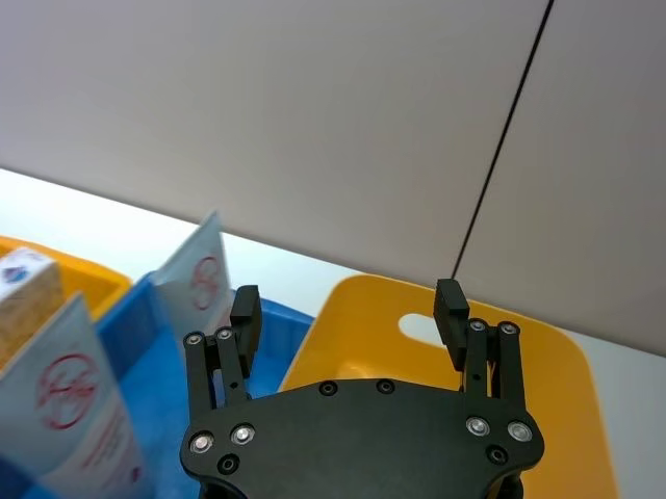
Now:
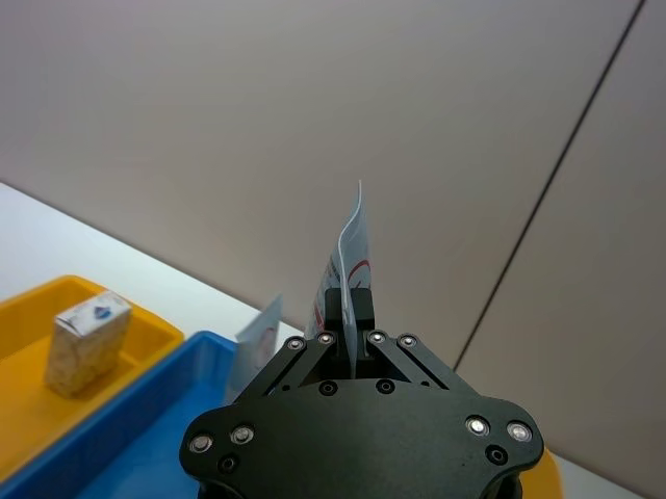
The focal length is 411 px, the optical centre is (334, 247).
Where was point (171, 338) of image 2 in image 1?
[115, 286]
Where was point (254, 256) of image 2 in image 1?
[206, 174]
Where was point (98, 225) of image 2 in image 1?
[32, 172]
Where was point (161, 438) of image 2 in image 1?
[131, 395]
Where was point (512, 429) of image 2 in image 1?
on the gripper
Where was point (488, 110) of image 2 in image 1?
out of view
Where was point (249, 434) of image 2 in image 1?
on the gripper
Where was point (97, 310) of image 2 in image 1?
[8, 272]
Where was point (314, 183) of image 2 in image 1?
[248, 66]
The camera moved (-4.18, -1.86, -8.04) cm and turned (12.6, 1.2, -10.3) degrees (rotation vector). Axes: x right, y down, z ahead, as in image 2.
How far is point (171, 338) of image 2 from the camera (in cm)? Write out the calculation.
Match in image 1: (115, 286)
Lens distortion: small
With the camera's turn undone = (115, 286) rotated by (-12.6, -1.2, 10.3) degrees = (84, 338)
Disparity in x = 84 - 171 = -87 px
Pixels from centre = 84 - 334 = -250 px
Depth = (focal length * move right - pixels from centre * move ahead) / disparity = (411 * (-4.18) - (-250) * (-8.04)) / (-87) = (-1717.98 - 2010) / (-87) = -3727.98 / (-87) = 42.9 cm
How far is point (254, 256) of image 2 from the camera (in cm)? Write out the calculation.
Match in image 1: (206, 174)
Lens distortion: small
With the camera's turn undone = (206, 174) rotated by (-12.6, -1.2, 10.3) degrees = (206, 242)
Disparity in x = 206 - 254 = -48 px
Pixels from centre = 206 - 334 = -128 px
Depth = (focal length * move right - pixels from centre * move ahead) / disparity = (411 * (-4.18) - (-128) * (-8.04)) / (-48) = (-1717.98 - 1029.12) / (-48) = -2747.1 / (-48) = 57.2 cm
